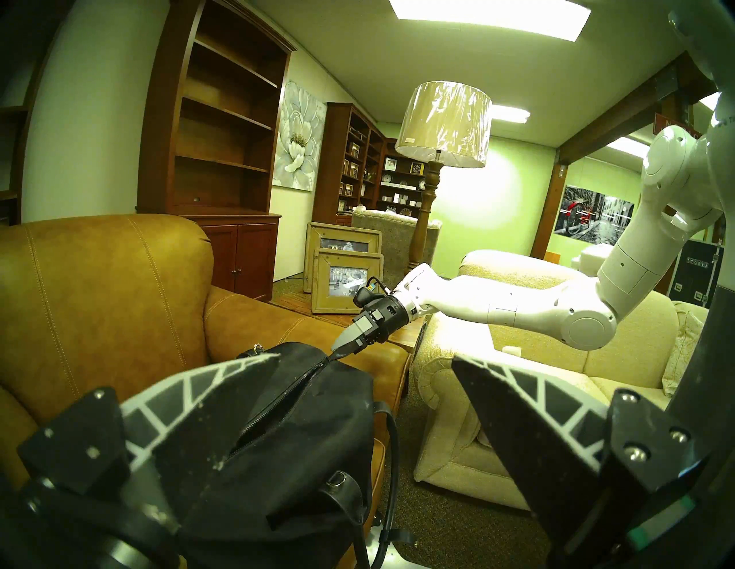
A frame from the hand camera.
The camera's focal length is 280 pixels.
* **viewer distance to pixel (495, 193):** 176.8 inches.
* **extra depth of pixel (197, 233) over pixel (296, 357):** 15.3 inches.
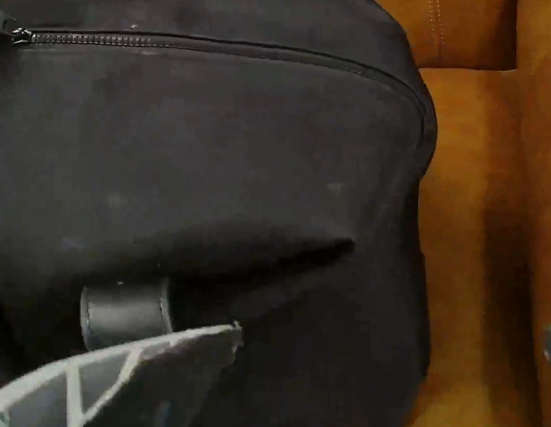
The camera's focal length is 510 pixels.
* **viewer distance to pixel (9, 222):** 9.4 inches.
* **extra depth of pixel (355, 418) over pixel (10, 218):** 4.1 inches.
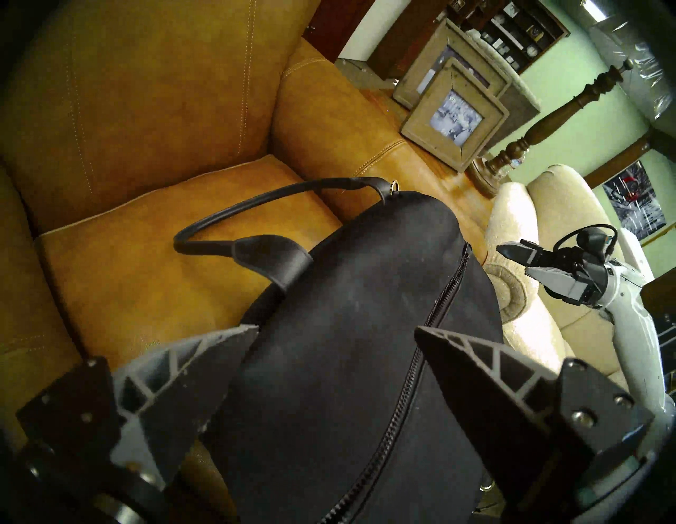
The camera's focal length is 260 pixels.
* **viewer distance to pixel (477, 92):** 27.1 inches.
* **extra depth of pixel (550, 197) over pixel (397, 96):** 8.7 inches.
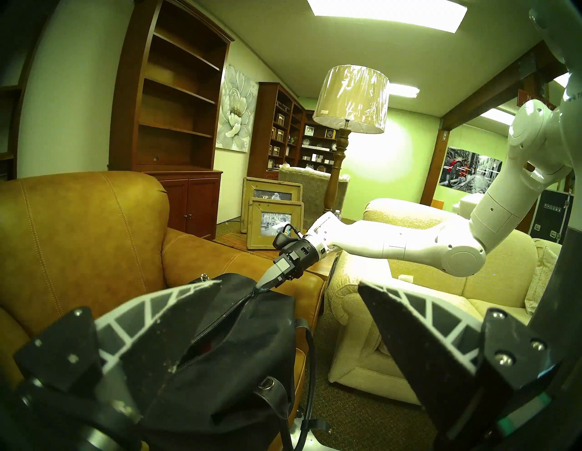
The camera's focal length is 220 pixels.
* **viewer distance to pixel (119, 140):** 55.3 inches.
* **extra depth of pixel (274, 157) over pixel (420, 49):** 82.1 inches.
